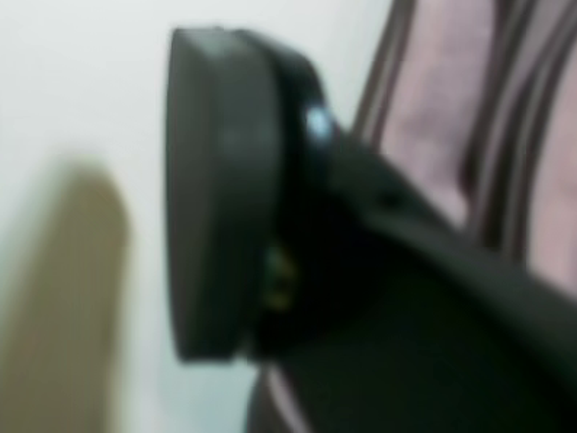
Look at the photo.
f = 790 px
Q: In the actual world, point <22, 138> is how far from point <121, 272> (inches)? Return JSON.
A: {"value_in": 1.2}
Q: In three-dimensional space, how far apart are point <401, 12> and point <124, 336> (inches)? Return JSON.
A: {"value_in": 3.3}
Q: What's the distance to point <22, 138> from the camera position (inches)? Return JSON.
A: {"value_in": 5.3}
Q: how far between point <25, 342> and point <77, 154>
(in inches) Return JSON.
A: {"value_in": 1.4}
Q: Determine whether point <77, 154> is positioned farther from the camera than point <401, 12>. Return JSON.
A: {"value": false}
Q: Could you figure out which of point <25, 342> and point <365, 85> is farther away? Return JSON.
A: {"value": "point <365, 85>"}
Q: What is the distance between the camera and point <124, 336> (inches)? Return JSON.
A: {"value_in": 5.7}
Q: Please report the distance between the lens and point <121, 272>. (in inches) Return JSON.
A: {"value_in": 5.7}
